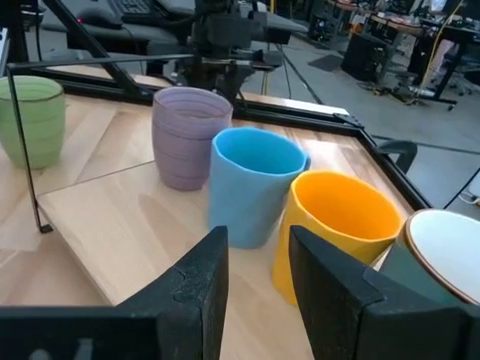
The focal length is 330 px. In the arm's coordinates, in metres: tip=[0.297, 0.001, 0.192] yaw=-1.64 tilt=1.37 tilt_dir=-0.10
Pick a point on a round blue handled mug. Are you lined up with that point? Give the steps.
Round blue handled mug: at (244, 151)
Spot straight below the gripper: below the picture
Offset right in the picture: about 0.015 m
Offset up in the picture: about 0.219 m
Picture right, in the arm's axes = (cos(yaw), sin(yaw)) = (cos(-1.64), sin(-1.64)) = (-0.069, -0.998)
Picture up, in the arm's axes = (-sin(yaw), cos(yaw)) = (0.998, -0.069)
Move = offset right * picture right + offset up * picture up = 0.015 * (-0.069, -0.998) + 0.219 * (0.998, -0.069) = (0.218, -0.030) m
Goal = tip + move = (0.297, 0.001) + (0.218, -0.030) = (0.515, -0.029) m
Distance to move = sqrt(0.218^2 + (-0.030)^2) = 0.220 m
Lined up (within 0.02 m)? 0.220 >= 0.02, so no
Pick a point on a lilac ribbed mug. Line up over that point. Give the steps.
Lilac ribbed mug: at (190, 131)
Spot straight below the gripper: below the picture
Offset right in the picture: about -0.043 m
Offset up in the picture: about 0.218 m
Picture right, in the arm's axes = (cos(yaw), sin(yaw)) = (cos(-1.64), sin(-1.64)) = (-0.069, -0.998)
Picture up, in the arm's axes = (-sin(yaw), cos(yaw)) = (0.998, -0.069)
Move = offset right * picture right + offset up * picture up = -0.043 * (-0.069, -0.998) + 0.218 * (0.998, -0.069) = (0.221, 0.028) m
Goal = tip + move = (0.297, 0.001) + (0.221, 0.028) = (0.518, 0.029) m
Distance to move = sqrt(0.221^2 + 0.028^2) = 0.223 m
Lined up already (within 0.02 m)? 0.223 >= 0.02, so no
